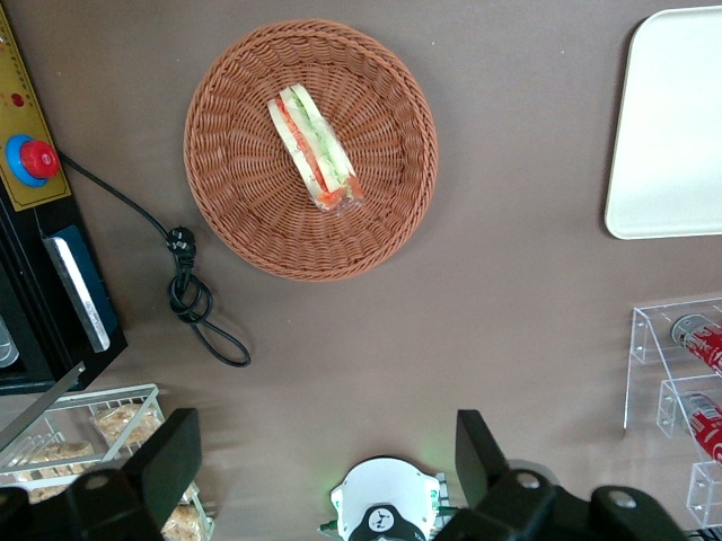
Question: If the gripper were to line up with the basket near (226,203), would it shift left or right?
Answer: Left

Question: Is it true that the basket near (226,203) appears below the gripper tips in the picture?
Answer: No

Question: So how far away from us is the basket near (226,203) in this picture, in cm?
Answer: Approximately 54.4 cm

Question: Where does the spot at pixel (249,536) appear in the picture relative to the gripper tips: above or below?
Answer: Below

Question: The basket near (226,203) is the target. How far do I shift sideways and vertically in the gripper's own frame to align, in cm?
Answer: Left 15.7 cm and up 7.9 cm

